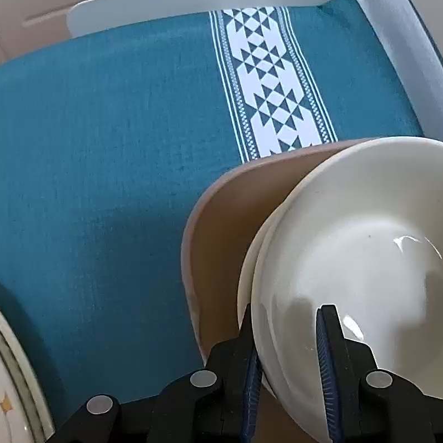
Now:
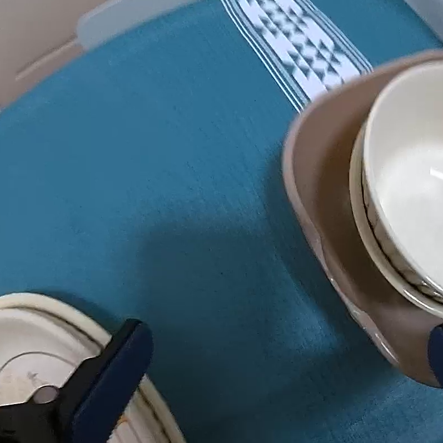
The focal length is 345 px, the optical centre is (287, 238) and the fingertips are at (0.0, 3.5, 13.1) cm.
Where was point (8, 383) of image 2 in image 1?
out of view
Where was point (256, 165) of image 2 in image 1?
[182, 204]
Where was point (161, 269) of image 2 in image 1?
[73, 279]
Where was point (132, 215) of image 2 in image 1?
[60, 219]
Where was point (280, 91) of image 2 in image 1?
[231, 133]
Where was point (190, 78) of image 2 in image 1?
[152, 95]
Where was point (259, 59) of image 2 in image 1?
[223, 93]
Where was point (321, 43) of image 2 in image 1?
[291, 91]
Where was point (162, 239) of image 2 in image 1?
[81, 252]
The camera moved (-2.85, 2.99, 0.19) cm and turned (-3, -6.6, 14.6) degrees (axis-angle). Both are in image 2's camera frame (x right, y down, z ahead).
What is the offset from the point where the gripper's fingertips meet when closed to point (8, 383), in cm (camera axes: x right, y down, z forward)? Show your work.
Match in image 1: out of view, so can't triangulate
Depth by eye ≈ 17.6 cm
Right of the camera ≈ -20.9 cm
Down from the camera ≈ 10.8 cm
Offset = (right, down, depth) - fingertips = (-20.9, 10.8, 17.6) - (0.0, 3.5, 13.1) = (-20.9, 7.3, 4.5) cm
Between the fingers? no
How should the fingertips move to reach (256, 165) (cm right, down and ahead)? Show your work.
Match in image 1: (182, 204)
Lens distortion: small
With the camera's turn undone = (182, 204) rotated by (3, 6.6, -14.6) degrees = (216, 209)
Parallax in y = 209 - 165 = 44 px
Pixels from centre = 209 - 238 = -29 px
Depth = (focal length × move down - pixels from centre × move ahead) / parallax = (345 × 2.99 - (-29) × 0.19) / 44 = (1031.55 - (-5.51)) / 44 = 1037.06 / 44 = 23.6 cm
Right of the camera = (x - centre x) × depth / focal length = (256 - 287) × 23.6 / 345 = -2.1 cm
Down from the camera = (y - centre y) × depth / focal length = (165 - 238) × 23.6 / 345 = -5.0 cm
Offset = (right, down, depth) - fingertips = (-2.1, -5.0, 23.6) - (0.0, 3.5, 13.1) = (-2.1, -8.5, 10.5) cm
Between the fingers? no
